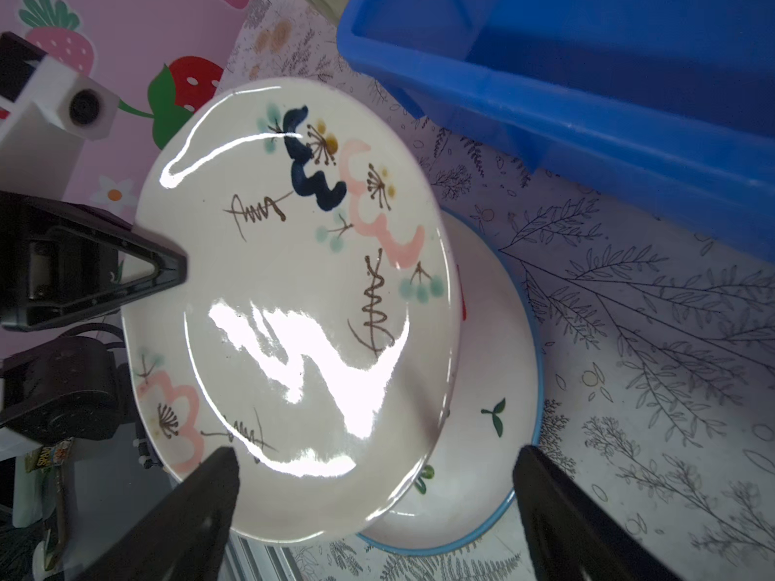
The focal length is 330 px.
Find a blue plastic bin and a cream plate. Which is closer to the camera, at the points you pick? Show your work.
Blue plastic bin: pixel (749, 155), depth ≈ 8.2 cm
Cream plate: pixel (295, 355), depth ≈ 16.8 cm
Depths: 8.2 < 16.8
Answer: blue plastic bin
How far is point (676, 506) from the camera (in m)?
0.150
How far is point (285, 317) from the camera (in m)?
0.172
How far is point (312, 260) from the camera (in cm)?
16.1
